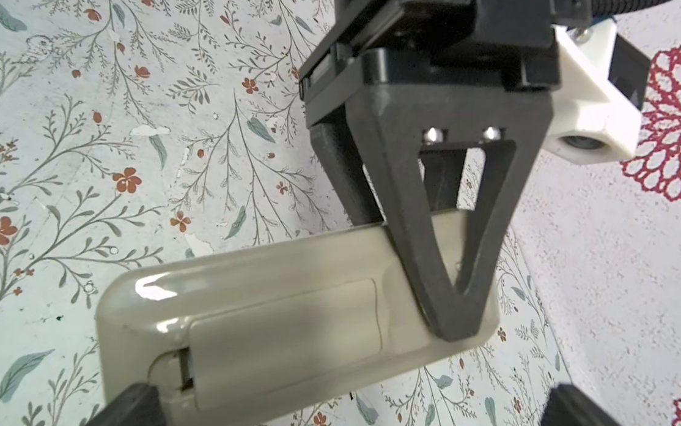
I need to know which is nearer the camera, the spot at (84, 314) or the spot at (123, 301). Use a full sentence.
In this photo, of the spot at (84, 314) and the spot at (123, 301), the one closer to the camera is the spot at (123, 301).
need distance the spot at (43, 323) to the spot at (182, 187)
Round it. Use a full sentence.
The estimated distance from the spot at (182, 187) to the spot at (43, 323) is 12 cm.
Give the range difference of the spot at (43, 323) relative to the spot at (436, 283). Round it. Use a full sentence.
The spot at (43, 323) is farther from the camera than the spot at (436, 283) by 11 cm.
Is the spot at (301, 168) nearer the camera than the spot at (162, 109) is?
no
